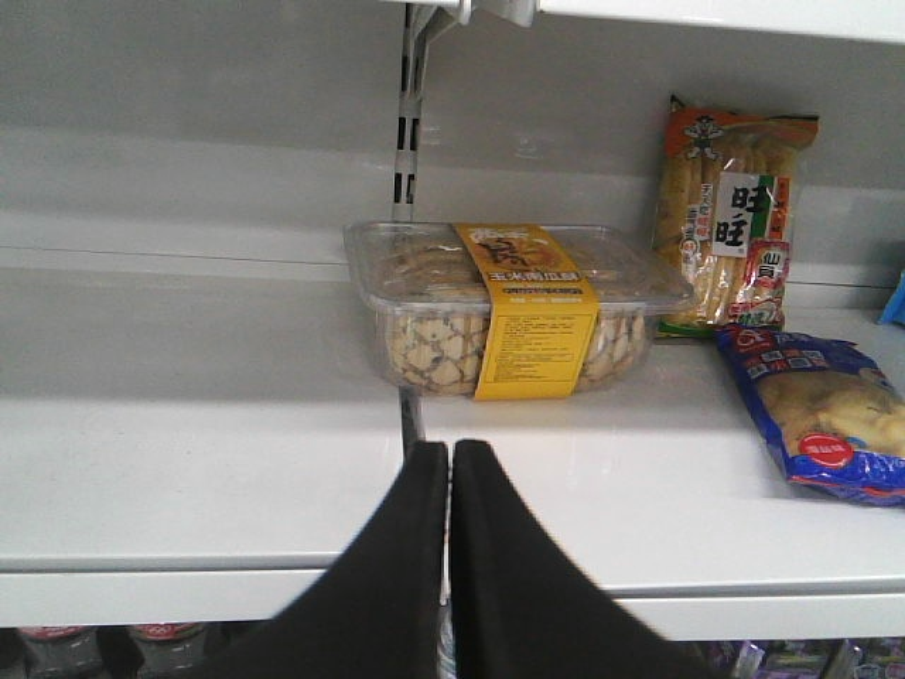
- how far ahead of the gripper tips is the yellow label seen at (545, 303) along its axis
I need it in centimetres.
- 33.5 cm forward.
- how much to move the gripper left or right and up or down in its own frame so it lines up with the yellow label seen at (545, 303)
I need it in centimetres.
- Move the gripper 6.3 cm to the right and 8.6 cm down.
